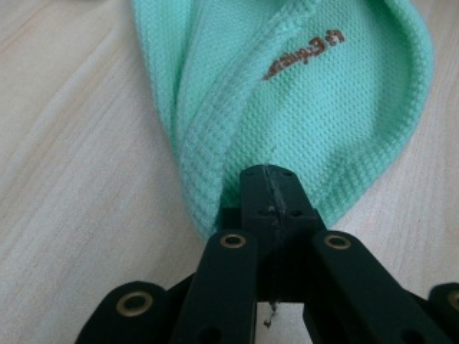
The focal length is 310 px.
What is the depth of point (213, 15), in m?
0.115
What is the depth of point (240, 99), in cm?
9.9
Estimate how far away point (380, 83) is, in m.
0.122
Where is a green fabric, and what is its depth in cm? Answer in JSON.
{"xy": [313, 112], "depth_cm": 11.1}
